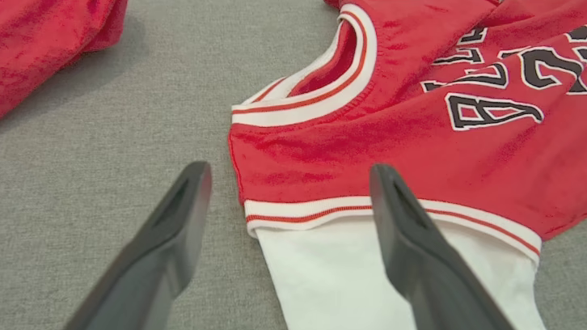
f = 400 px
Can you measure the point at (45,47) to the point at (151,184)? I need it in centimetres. 11.3
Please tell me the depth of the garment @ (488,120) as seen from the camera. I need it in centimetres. 27.4
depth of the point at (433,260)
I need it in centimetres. 7.3
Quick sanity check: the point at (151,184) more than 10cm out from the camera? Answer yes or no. Yes.
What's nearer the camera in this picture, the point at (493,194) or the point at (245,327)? point at (245,327)
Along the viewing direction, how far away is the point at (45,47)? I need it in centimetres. 23.9
